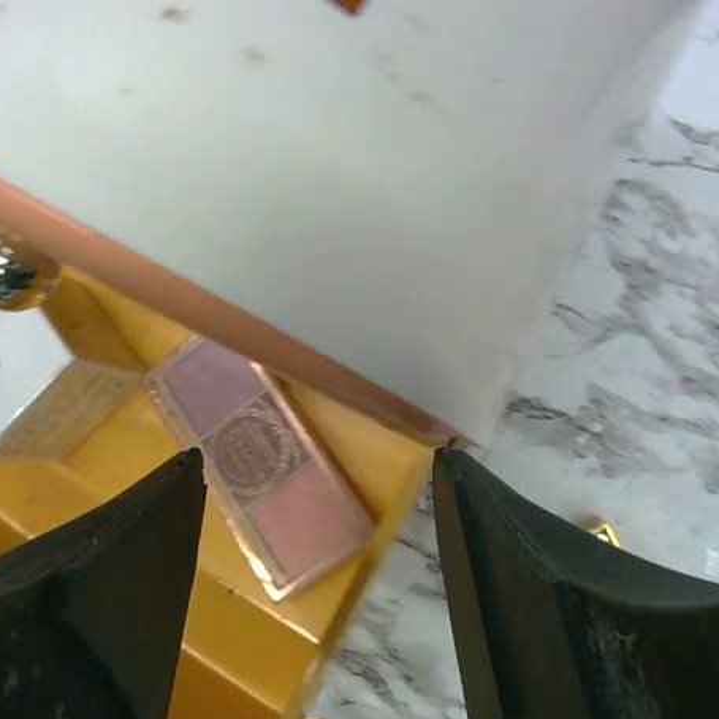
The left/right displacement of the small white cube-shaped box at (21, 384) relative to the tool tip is 11 cm left.
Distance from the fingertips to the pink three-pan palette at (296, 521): 9 cm.
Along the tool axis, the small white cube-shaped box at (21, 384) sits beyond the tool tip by 6 cm.
